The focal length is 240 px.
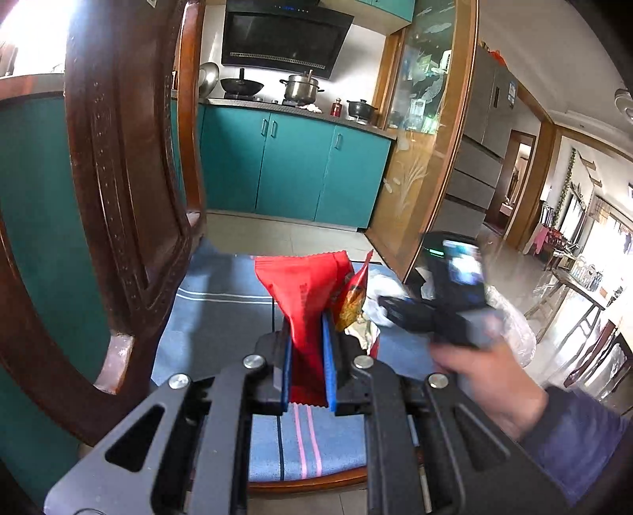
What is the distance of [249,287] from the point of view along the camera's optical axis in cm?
39.5

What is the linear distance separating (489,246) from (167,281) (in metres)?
3.541

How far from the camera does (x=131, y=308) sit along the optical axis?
0.161 m

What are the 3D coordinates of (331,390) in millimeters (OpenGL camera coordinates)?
(8, -43, -69)

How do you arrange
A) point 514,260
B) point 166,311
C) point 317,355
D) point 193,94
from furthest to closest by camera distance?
point 514,260, point 193,94, point 166,311, point 317,355

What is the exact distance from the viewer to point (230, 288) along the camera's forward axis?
0.387 m

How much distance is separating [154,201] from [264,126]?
134.4 cm

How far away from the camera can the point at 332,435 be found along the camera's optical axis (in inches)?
7.95

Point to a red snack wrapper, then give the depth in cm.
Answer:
(305,285), 11.5 cm

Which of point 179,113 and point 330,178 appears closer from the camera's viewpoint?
point 179,113

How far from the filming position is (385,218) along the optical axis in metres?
1.594

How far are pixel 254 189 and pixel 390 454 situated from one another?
1621 millimetres

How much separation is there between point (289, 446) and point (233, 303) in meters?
0.228

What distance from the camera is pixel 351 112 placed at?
1717 millimetres

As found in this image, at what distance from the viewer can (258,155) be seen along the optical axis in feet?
4.697

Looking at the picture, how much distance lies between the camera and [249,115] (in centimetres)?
128.6

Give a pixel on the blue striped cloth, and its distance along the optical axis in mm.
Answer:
(222,313), 334 mm

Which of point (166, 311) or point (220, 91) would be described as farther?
point (220, 91)

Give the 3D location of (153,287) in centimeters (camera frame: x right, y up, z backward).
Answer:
(-15.5, -3.2, -20.9)
